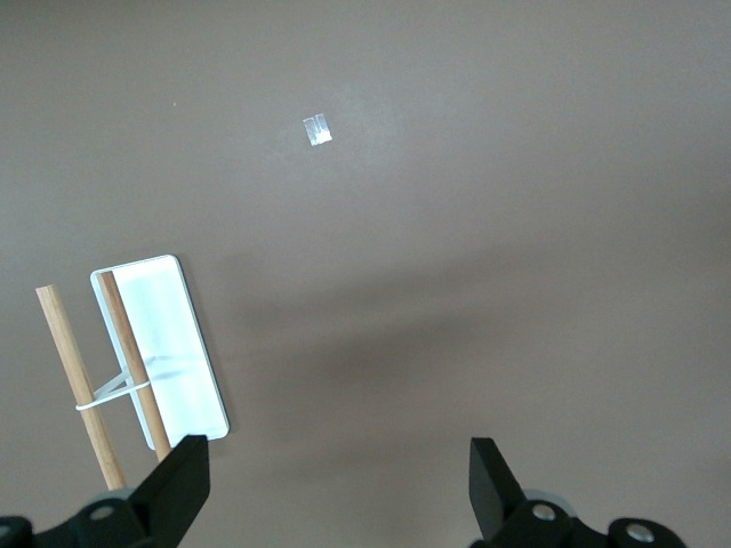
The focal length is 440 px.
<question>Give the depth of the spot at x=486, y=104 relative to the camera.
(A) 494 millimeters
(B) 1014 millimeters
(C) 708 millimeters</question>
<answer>(A) 494 millimeters</answer>
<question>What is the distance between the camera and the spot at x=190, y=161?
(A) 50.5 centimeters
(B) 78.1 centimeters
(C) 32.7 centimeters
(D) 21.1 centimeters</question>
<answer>(A) 50.5 centimeters</answer>
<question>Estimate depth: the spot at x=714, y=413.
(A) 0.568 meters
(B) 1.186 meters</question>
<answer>(A) 0.568 meters</answer>
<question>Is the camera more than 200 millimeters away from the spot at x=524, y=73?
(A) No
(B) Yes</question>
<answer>(B) Yes</answer>
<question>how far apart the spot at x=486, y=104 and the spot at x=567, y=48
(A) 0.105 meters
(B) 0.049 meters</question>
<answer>(A) 0.105 meters</answer>
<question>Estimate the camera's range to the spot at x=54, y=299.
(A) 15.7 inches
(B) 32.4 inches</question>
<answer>(A) 15.7 inches</answer>
